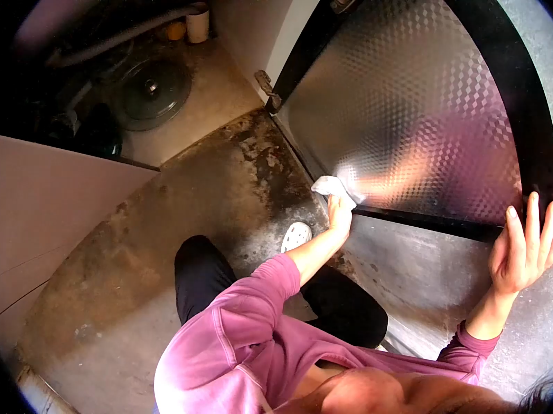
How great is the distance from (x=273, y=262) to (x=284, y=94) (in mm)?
383

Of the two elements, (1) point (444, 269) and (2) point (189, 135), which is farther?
(2) point (189, 135)

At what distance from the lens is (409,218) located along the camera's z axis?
1.052ft

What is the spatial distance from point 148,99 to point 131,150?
0.537 ft

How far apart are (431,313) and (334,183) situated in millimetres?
466

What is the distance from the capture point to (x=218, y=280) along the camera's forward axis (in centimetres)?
51.6

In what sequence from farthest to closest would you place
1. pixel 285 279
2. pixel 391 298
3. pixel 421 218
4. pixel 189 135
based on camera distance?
pixel 391 298, pixel 189 135, pixel 285 279, pixel 421 218

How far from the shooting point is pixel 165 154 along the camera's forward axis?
54.7cm

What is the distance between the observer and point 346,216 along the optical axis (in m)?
0.484

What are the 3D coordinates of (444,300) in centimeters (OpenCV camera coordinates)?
(38.5, 21.8, 33.7)

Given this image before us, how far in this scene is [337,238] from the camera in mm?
458

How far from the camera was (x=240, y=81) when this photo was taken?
56.0 cm

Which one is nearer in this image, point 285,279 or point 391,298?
point 285,279

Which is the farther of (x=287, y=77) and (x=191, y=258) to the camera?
(x=191, y=258)

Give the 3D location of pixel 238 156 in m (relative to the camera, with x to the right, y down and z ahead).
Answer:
(-0.135, -0.175, 0.716)

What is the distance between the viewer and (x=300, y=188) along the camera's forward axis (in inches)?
30.40

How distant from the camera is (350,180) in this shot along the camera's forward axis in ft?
1.702

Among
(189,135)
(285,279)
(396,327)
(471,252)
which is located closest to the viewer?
(471,252)

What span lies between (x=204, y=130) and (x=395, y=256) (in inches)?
24.84

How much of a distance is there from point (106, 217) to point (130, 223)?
119 mm

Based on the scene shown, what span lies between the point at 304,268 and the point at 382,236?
0.765 feet

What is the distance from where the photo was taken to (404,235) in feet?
1.325

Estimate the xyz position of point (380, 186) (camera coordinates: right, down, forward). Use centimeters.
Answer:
(27.2, -5.4, 50.8)
